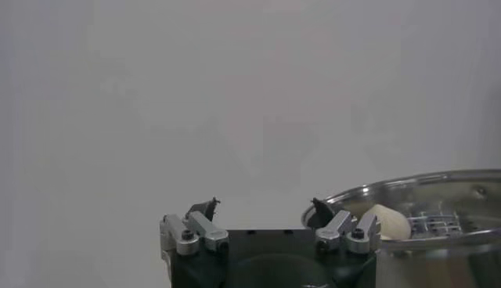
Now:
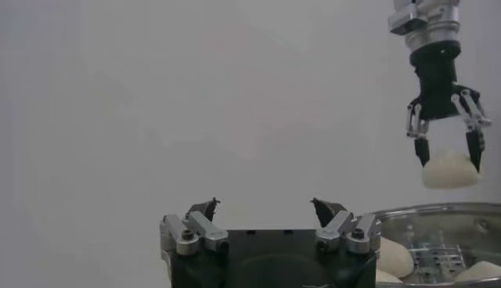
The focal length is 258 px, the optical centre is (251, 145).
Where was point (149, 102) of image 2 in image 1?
[148, 78]
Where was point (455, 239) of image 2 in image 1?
[453, 207]
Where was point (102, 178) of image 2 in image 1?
[104, 155]
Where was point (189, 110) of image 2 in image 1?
[188, 86]
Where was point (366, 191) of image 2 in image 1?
[366, 165]
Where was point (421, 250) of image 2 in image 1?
[419, 218]
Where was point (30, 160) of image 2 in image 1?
[32, 137]
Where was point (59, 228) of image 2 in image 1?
[64, 204]
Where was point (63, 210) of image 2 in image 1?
[66, 186]
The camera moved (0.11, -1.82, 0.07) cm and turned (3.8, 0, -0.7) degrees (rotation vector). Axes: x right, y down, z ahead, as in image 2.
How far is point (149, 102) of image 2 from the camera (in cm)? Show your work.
In image 1: (148, 78)
Lens distortion: small
Without the rotation = (148, 78) rotated by (-3.8, 0, 0.7) degrees = (150, 95)
Shift in y = 95 − 102 = -7 px, too small to triangulate
Depth by eye ≈ 59.4 cm
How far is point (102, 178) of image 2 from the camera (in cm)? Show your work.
In image 1: (104, 155)
Lens distortion: small
Without the rotation = (104, 155) rotated by (-3.8, 0, 0.7) degrees = (103, 170)
Shift in y = 170 − 178 = -8 px, too small to triangulate
Depth by eye ≈ 56.6 cm
